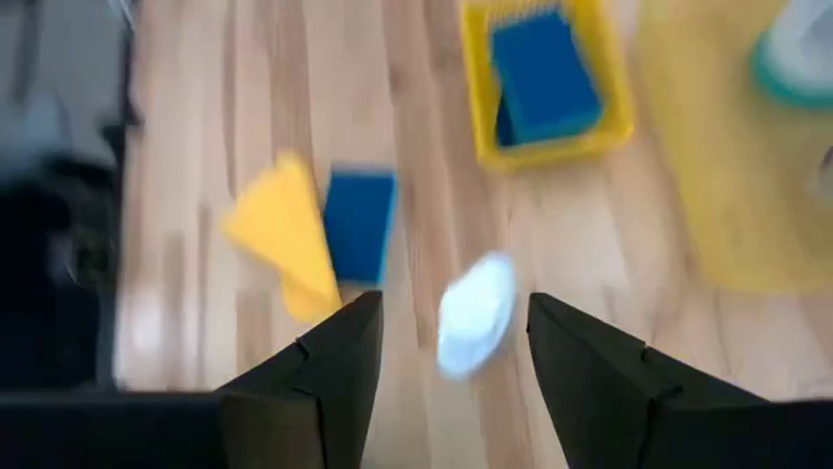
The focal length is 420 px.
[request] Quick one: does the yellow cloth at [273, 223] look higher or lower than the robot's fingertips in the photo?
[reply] Higher.
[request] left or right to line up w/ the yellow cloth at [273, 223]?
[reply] Left.
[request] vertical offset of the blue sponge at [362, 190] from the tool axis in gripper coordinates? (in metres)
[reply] 0.043 metres down.
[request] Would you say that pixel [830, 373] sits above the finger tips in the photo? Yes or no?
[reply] No.
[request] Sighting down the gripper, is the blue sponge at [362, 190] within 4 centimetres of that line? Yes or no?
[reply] No.
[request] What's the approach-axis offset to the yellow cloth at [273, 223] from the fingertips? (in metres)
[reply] Approx. 0.282 metres.
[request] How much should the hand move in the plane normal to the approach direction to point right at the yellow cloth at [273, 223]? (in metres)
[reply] 0.144 metres left and 0.073 metres down.
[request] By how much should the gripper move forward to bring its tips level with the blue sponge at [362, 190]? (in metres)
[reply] Approx. 0.289 metres.
